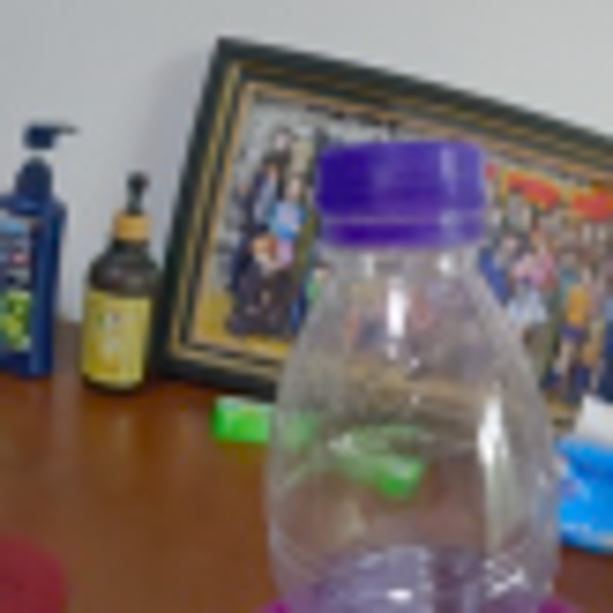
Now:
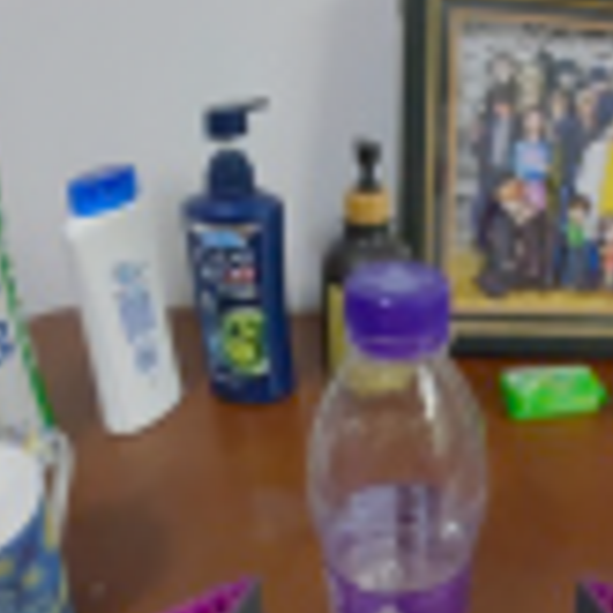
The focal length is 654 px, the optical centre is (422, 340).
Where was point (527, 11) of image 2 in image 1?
[313, 92]
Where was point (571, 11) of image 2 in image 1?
[353, 97]
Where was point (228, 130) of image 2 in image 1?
[40, 143]
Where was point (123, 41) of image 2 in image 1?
[9, 64]
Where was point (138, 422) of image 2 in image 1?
out of view
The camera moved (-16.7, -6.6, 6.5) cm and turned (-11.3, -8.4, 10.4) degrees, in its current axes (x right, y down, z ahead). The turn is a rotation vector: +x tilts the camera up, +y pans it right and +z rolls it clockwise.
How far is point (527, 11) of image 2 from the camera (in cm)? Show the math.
Match in image 1: (313, 92)
Lens distortion: too large to triangulate
Depth by eye: about 50.5 cm
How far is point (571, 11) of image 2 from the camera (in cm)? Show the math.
Match in image 1: (353, 97)
Lens distortion: too large to triangulate
Depth by eye: about 50.4 cm
